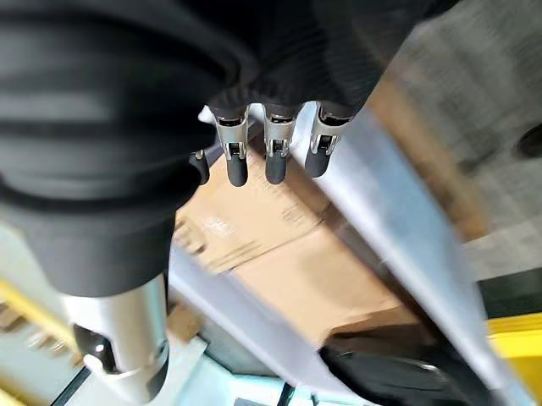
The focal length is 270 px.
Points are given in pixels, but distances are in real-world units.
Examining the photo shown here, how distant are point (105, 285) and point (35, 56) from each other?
0.046m

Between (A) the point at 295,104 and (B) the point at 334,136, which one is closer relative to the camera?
(A) the point at 295,104

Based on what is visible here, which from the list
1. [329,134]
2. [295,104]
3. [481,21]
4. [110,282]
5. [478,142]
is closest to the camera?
[110,282]

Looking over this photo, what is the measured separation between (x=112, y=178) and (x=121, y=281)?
26 millimetres

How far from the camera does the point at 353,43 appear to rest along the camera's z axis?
6.8cm

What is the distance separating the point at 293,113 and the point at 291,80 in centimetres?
5.9

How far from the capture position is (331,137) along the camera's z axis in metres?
0.139

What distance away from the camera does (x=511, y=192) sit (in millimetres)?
663

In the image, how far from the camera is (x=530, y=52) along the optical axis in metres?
0.498

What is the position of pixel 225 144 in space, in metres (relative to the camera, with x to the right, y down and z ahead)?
(-0.019, -0.041, 0.153)

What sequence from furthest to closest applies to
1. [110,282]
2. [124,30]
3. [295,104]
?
[295,104]
[110,282]
[124,30]

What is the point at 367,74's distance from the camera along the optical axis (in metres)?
0.080

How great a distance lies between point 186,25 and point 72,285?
0.059m

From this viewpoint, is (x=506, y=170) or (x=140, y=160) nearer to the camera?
(x=140, y=160)

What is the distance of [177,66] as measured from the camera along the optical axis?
0.048m

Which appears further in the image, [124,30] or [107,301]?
[107,301]

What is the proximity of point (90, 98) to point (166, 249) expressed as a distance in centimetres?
3.9

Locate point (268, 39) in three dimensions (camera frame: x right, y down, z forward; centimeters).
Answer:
(0.2, -4.0, 6.1)

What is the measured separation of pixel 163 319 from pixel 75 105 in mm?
65

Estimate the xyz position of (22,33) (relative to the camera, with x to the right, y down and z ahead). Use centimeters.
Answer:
(-3.3, -2.6, 3.7)

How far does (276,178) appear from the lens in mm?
184

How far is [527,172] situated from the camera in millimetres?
623

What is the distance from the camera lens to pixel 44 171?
0.154 ft
